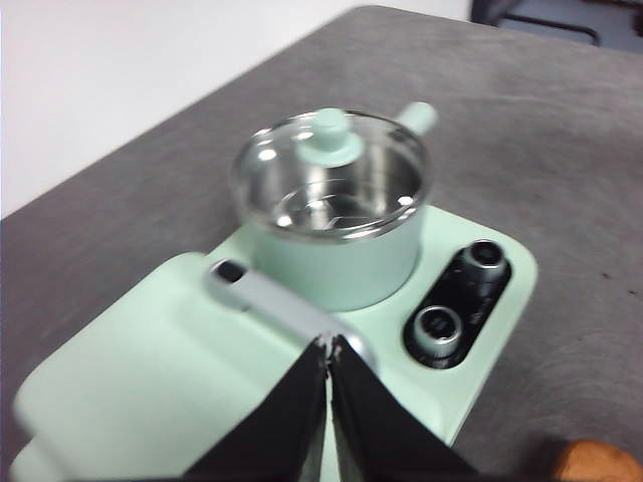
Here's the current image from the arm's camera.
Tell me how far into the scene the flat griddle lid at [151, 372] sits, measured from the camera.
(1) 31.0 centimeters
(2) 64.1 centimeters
(1) 31.0 centimeters
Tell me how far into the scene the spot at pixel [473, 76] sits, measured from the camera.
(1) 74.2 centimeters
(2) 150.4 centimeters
(1) 74.2 centimeters
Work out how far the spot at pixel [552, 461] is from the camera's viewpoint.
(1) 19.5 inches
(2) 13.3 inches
(2) 13.3 inches
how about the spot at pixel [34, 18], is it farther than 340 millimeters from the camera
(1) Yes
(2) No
(1) Yes
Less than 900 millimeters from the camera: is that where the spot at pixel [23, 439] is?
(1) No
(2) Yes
(2) Yes
